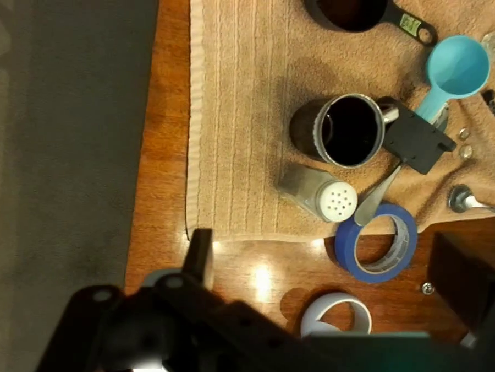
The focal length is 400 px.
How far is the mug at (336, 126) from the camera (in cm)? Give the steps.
Real span ≈ 9.8 cm
Edge pixels: (295, 111), (382, 143)
Apparent span = sqrt((382 - 295)^2 + (143 - 111)^2) = 93 px
Distance = focal length * real span / apparent span = 400 * 9.8 / 93 = 42.2 cm
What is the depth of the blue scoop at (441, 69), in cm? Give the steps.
Real span ≈ 6.2 cm
Edge pixels: (431, 53), (461, 98)
Apparent span = sqrt((461 - 431)^2 + (98 - 53)^2) = 54 px
Distance = focal length * real span / apparent span = 400 * 6.2 / 54 = 45.9 cm
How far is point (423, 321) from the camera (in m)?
0.595
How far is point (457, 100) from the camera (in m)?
0.518
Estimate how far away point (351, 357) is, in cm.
8.8
